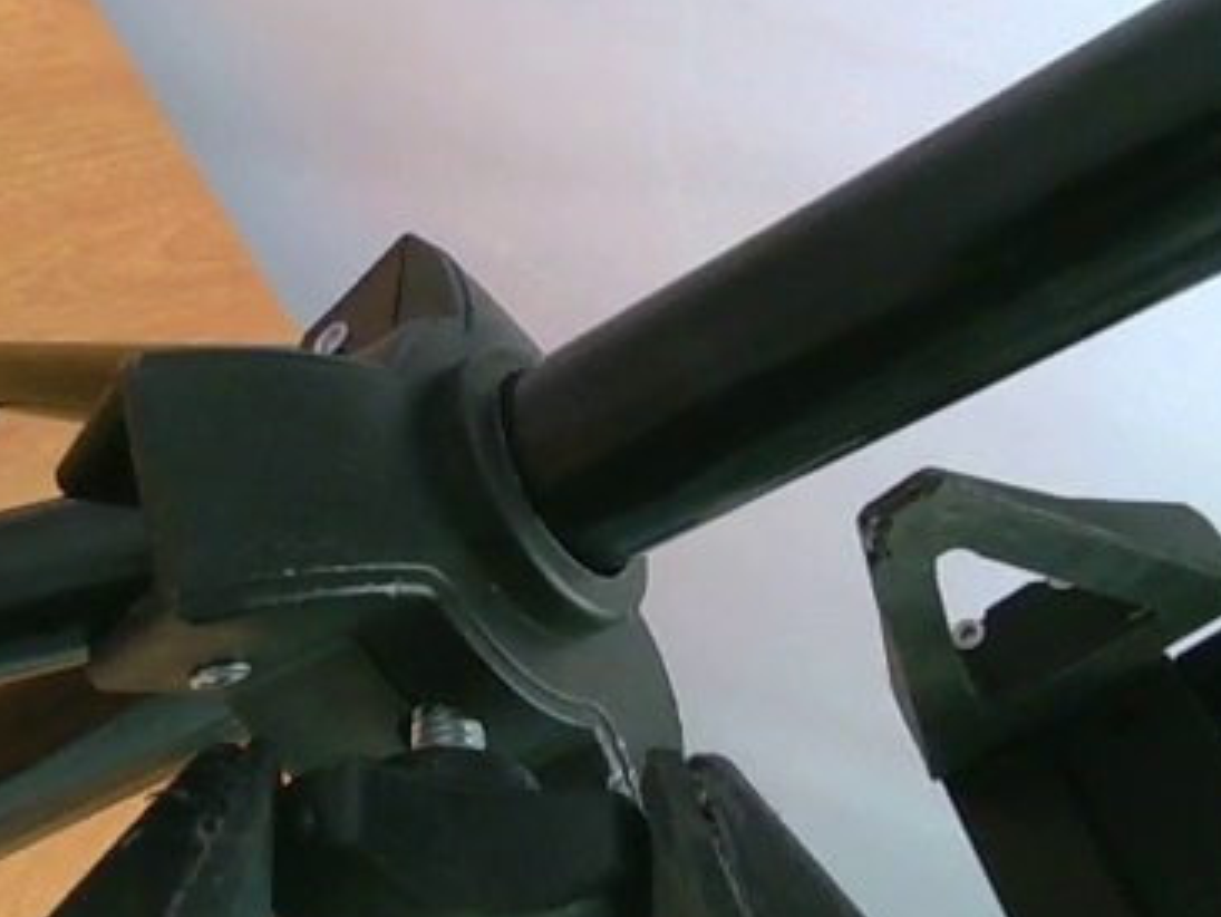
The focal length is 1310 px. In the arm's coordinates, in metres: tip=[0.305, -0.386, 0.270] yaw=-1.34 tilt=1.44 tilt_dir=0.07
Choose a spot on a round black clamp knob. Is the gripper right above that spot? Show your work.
Round black clamp knob: at (459, 858)
Spot straight below the gripper: (463, 822)
Error right in the picture ≈ -0.006 m
Error up in the picture ≈ -0.007 m
Picture right, in the arm's axes = (cos(yaw), sin(yaw)) = (cos(-1.34), sin(-1.34)) = (0.229, -0.973)
Picture up, in the arm's axes = (-sin(yaw), cos(yaw)) = (0.973, 0.229)
Move = error right × picture right + error up × picture up = -0.006 × (0.229, -0.973) + (-0.007) × (0.973, 0.229) = (-0.008, 0.004) m
Target = tip + move = (0.305, -0.386) + (-0.008, 0.004) = (0.297, -0.382) m
Length of the move = √((-0.008)² + 0.004²) = 0.009 m
Lined up (within 0.02 m)? 0.009 < 0.02, so yes
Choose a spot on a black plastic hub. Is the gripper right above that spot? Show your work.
Black plastic hub: at (366, 540)
Spot straight below the gripper: (463, 822)
Error right in the picture ≈ -0.017 m
Error up in the picture ≈ 0.013 m
Picture right, in the arm's axes = (cos(yaw), sin(yaw)) = (cos(-1.34), sin(-1.34)) = (0.229, -0.973)
Picture up, in the arm's axes = (-sin(yaw), cos(yaw)) = (0.973, 0.229)
Move = error right × picture right + error up × picture up = -0.017 × (0.229, -0.973) + 0.013 × (0.973, 0.229) = (0.009, 0.020) m
Target = tip + move = (0.305, -0.386) + (0.009, 0.020) = (0.314, -0.366) m
Length of the move = √(0.009² + 0.020²) = 0.022 m
Lined up (within 0.02 m)? 0.022 ≥ 0.02, so no
